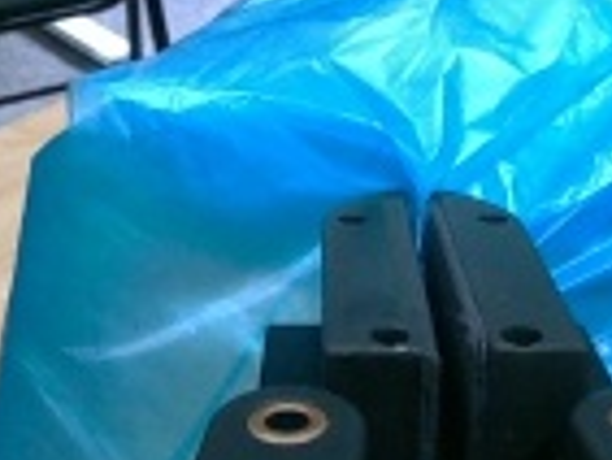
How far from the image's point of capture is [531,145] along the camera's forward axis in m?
0.129

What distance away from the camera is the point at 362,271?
9.2 centimetres

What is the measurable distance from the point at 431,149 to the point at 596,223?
0.082 ft

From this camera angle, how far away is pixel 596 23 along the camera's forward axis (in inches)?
5.83

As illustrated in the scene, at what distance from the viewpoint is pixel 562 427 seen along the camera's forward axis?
76mm

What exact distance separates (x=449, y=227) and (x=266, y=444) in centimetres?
3.9

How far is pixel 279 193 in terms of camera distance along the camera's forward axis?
0.452 ft

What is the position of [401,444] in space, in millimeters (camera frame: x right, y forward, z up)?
(8, 79, -18)

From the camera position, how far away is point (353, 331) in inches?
3.16

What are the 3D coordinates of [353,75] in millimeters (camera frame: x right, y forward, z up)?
(7, 146, 24)

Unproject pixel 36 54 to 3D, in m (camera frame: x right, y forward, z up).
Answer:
(-0.535, 1.891, 0.349)

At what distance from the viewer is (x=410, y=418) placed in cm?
7.8

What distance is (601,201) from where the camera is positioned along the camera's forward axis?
0.121m

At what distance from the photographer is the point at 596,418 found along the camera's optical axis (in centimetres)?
7.0
